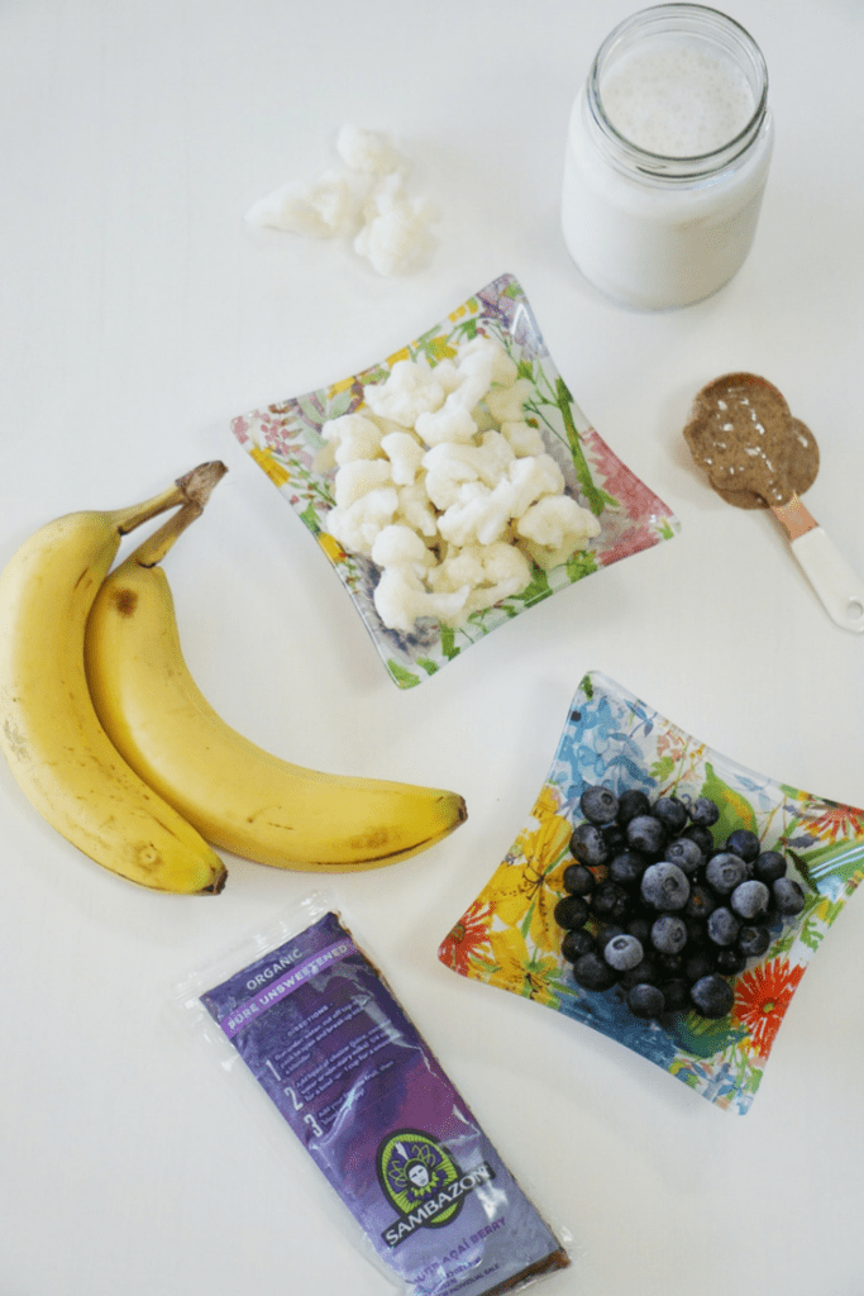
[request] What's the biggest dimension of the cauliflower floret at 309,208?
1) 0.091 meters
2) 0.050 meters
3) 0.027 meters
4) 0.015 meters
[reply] 2) 0.050 meters
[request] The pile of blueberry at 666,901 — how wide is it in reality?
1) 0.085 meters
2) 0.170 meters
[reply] 1) 0.085 meters
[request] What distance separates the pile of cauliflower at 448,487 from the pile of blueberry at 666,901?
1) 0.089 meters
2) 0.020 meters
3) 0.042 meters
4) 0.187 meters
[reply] 4) 0.187 meters
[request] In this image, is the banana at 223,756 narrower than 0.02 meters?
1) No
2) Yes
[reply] 1) No
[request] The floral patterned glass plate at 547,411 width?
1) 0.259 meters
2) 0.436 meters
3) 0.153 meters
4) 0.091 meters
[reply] 3) 0.153 meters
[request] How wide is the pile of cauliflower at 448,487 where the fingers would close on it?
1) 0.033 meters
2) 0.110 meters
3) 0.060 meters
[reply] 2) 0.110 meters
